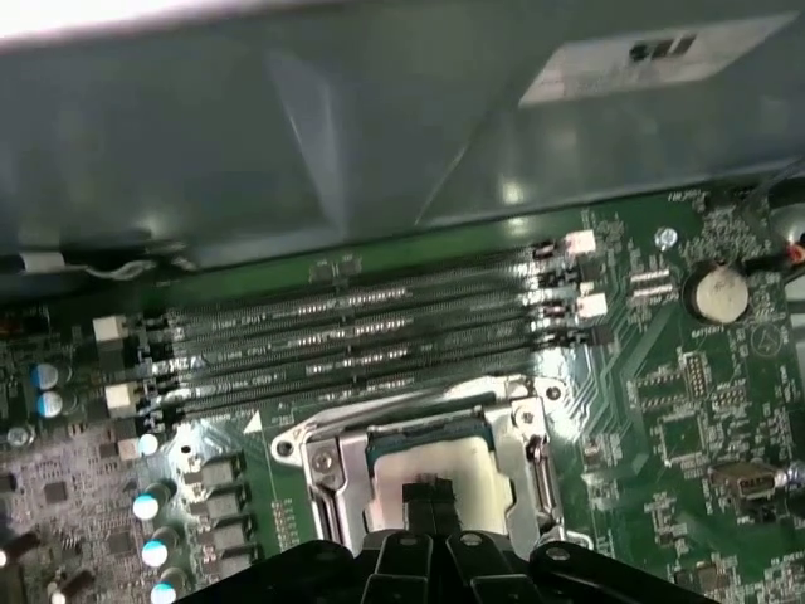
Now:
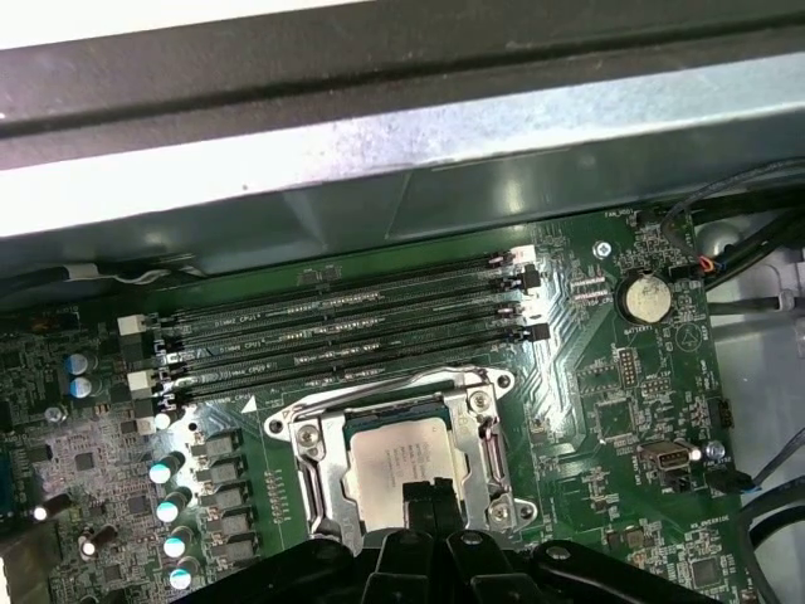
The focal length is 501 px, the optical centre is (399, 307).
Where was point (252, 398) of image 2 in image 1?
[256, 414]
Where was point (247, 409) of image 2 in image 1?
[250, 428]
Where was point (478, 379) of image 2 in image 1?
[524, 391]
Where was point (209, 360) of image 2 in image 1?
[205, 370]
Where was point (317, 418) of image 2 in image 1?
[334, 438]
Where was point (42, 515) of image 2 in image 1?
[5, 557]
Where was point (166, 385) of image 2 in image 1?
[153, 401]
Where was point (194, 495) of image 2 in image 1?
[187, 531]
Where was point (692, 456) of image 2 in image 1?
[778, 480]
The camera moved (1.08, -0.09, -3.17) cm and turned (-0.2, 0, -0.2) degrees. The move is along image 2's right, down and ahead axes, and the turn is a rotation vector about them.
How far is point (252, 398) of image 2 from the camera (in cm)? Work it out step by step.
In image 1: (256, 414)
Lens distortion: small
Without the rotation = (256, 414) rotated by (0.2, 0, 0.2) degrees = (256, 412)
Disparity in y = 412 - 398 = 14 px
Pixels from centre = 412 - 307 = 105 px
Depth = (focal length * move down - pixels from centre * move ahead) / disparity = (501 * (-0.09) - 105 * (-3.17)) / 14 = (-45.09 - (-332.85)) / 14 = 287.76 / 14 = 20.6 cm
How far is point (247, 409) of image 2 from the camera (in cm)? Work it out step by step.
In image 1: (250, 428)
Lens distortion: small
Without the rotation = (250, 428) rotated by (0.2, 0, 0.2) degrees = (250, 426)
Disparity in y = 426 - 409 = 17 px
Pixels from centre = 426 - 307 = 119 px
Depth = (focal length * move down - pixels from centre * move ahead) / disparity = (501 * (-0.09) - 119 * (-3.17)) / 17 = (-45.09 - (-377.23)) / 17 = 332.14 / 17 = 19.5 cm
